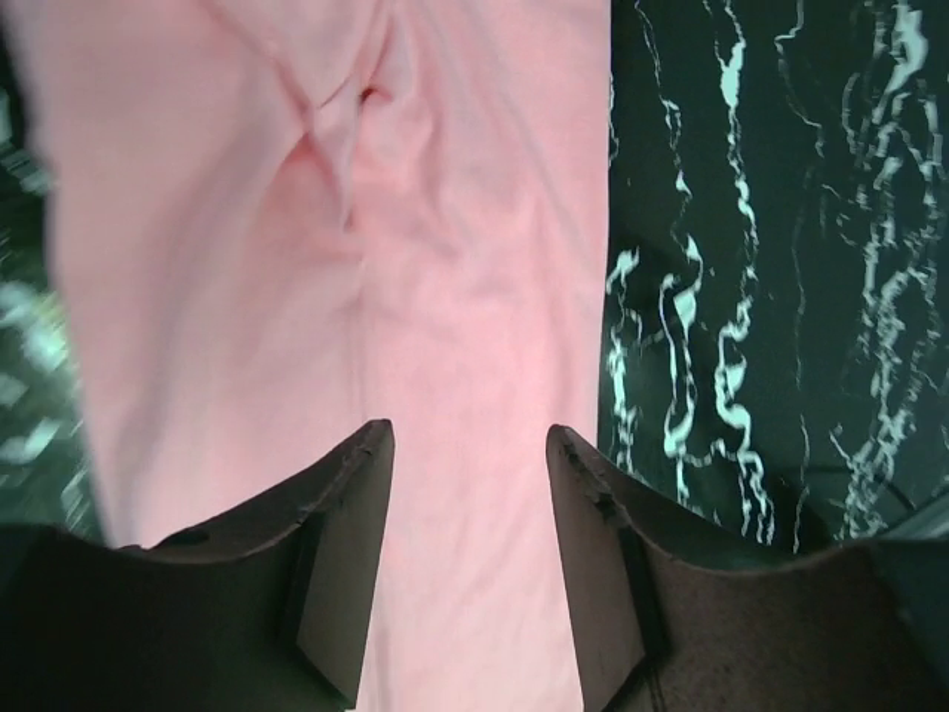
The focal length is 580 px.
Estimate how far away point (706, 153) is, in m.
0.274
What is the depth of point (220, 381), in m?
0.210
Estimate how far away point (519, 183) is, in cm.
23.4
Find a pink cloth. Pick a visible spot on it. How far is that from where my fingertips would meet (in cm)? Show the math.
Where the fingertips would meet: at (469, 436), depth ≈ 14.9 cm
Pink cloth: at (331, 206), depth ≈ 20.6 cm
Ahead = object depth - fingertip depth = 20.6 - 14.9 = 5.7 cm
Right of the fingertips ≈ -5.0 cm
Down from the fingertips ≈ -7.4 cm
Total distance = √(ahead² + right² + down²) = √(5.7² + (-5.0)² + (-7.4)²) = 10.6 cm
